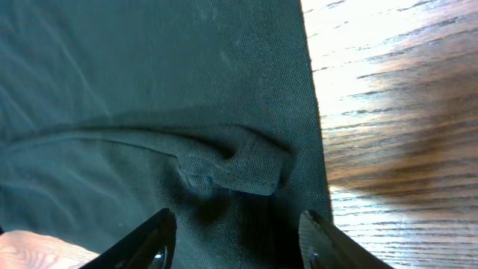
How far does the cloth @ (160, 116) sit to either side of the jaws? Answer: 50 mm to the left
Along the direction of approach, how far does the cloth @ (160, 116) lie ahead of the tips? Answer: 75 mm
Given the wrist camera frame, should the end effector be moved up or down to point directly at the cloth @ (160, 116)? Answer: up
